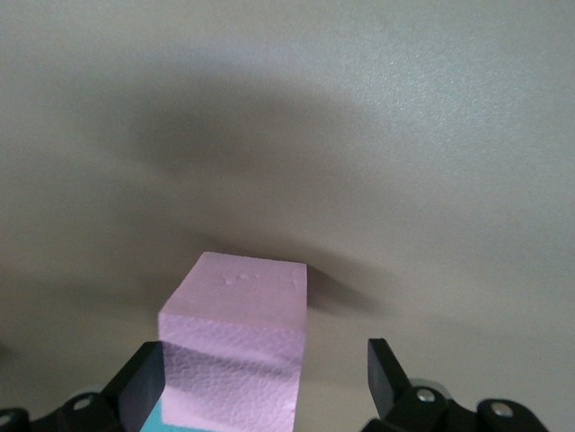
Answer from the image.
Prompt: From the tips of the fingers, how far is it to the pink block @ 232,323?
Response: 1.5 inches.

